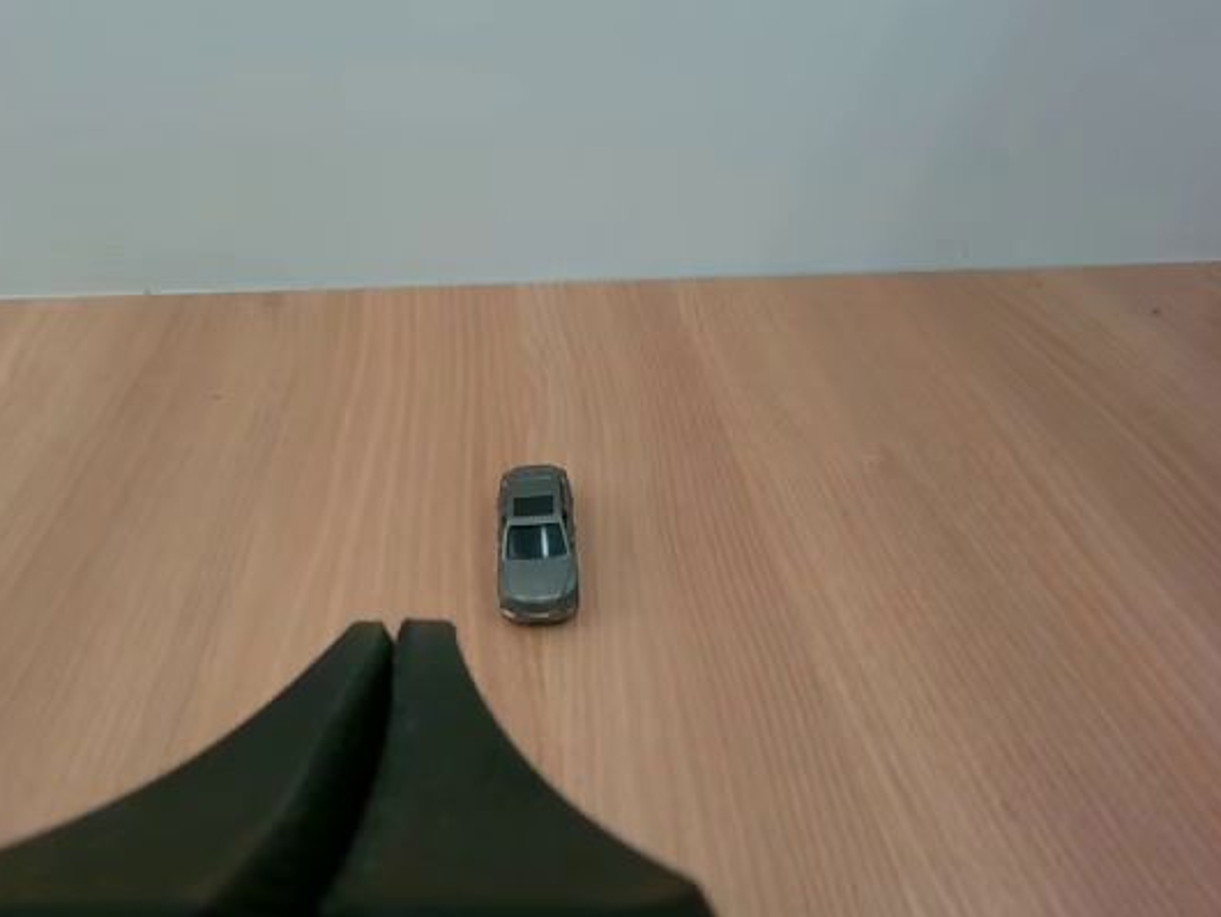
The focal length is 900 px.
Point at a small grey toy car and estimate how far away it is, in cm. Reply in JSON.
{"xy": [535, 503], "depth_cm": 30.1}
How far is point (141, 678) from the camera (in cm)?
27.3
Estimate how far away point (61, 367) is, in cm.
42.4
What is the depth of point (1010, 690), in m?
0.262
